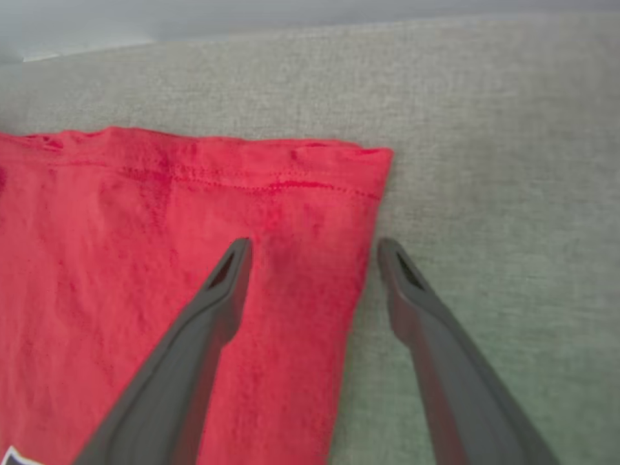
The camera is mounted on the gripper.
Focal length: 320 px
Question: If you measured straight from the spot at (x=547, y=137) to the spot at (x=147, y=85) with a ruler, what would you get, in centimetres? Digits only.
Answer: 20.5

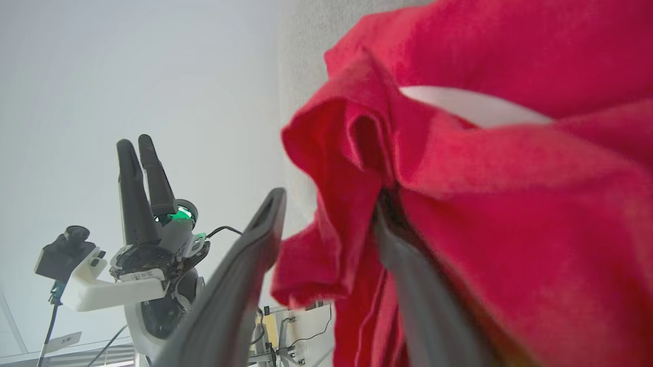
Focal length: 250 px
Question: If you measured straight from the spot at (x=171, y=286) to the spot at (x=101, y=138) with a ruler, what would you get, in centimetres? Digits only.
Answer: 52.4

